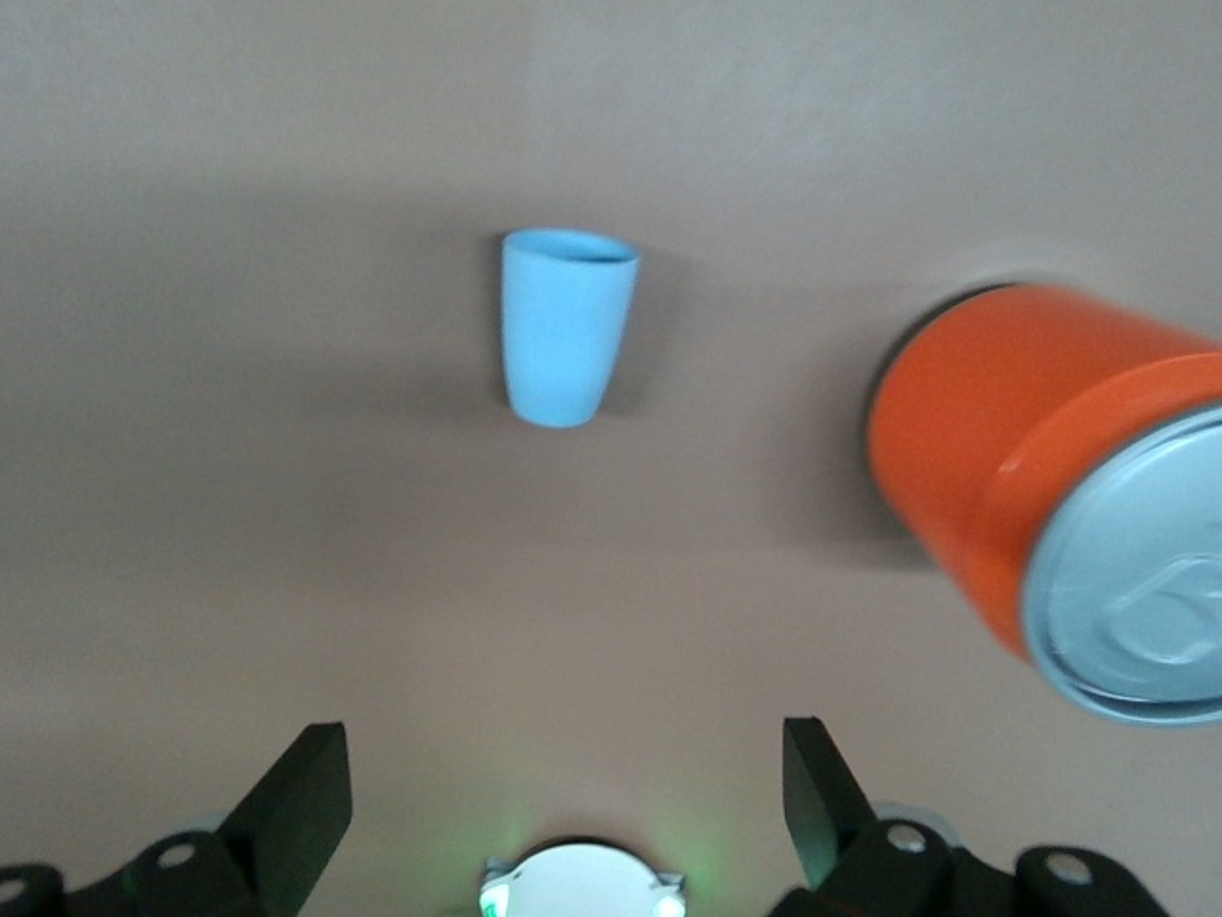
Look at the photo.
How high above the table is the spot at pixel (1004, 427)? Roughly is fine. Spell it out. six inches
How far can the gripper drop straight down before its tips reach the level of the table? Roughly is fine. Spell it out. fourteen inches
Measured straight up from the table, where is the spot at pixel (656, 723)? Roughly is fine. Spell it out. zero inches
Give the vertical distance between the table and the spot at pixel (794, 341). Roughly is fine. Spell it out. zero inches
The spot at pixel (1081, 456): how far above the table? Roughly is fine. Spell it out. seven inches
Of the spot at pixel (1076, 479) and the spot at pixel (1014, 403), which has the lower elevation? the spot at pixel (1014, 403)
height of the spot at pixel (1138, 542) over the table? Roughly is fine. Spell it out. eight inches
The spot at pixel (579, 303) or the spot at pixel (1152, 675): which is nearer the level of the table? the spot at pixel (579, 303)
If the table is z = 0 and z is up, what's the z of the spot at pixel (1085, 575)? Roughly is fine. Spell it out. eight inches
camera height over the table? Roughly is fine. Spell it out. nineteen inches
